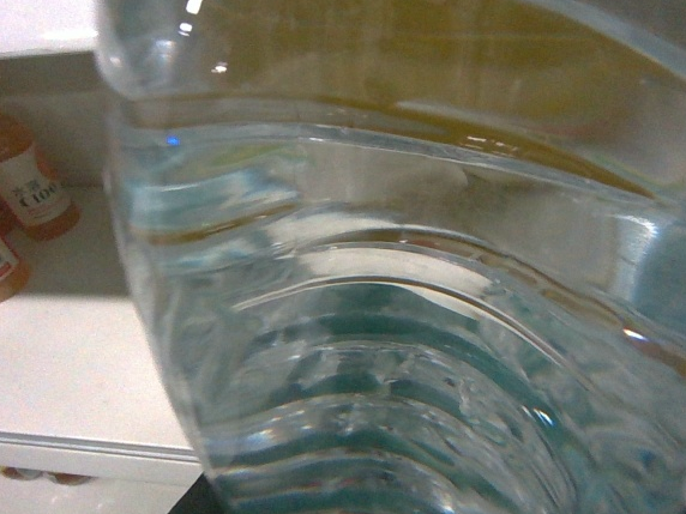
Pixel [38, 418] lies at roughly 14.5in from the camera.
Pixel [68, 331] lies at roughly 17.2in from the camera.
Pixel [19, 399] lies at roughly 15.2in from the camera.
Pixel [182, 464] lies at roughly 12.9in from the camera.
